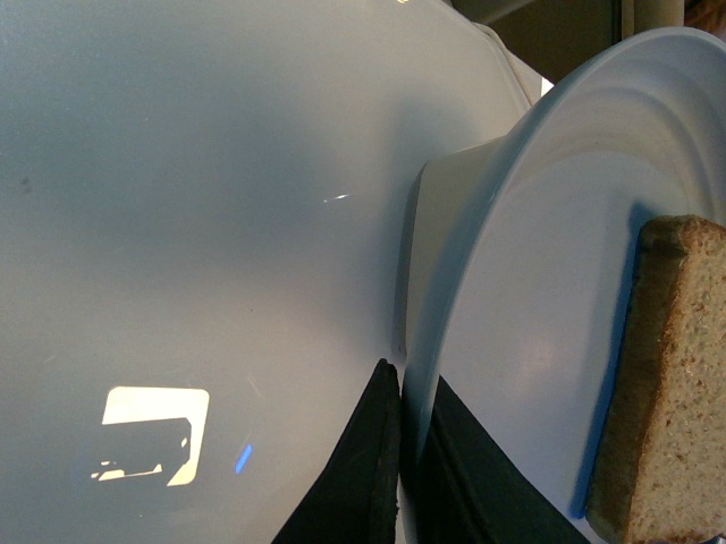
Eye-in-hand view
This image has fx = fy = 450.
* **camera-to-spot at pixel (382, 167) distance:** 48.8 centimetres
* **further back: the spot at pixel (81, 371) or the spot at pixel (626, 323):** The spot at pixel (81, 371)
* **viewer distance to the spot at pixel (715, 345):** 15.6 centimetres
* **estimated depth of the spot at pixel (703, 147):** 15.9 centimetres
